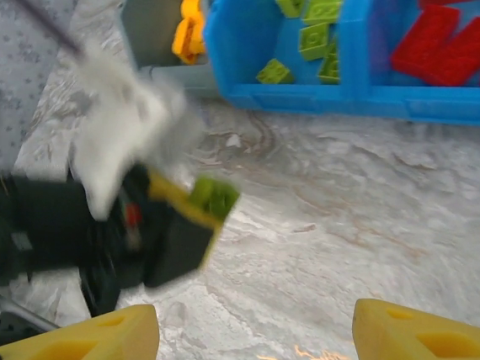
Q1. Splitting the image with a vertical line between the red block located at (436,23) and the green brick located at (290,4), is the red block located at (436,23) in the right or left part?
A1. right

Q2. Which side, left or right, should the arm veer to avoid clipping the red block located at (436,23)?
A2. left

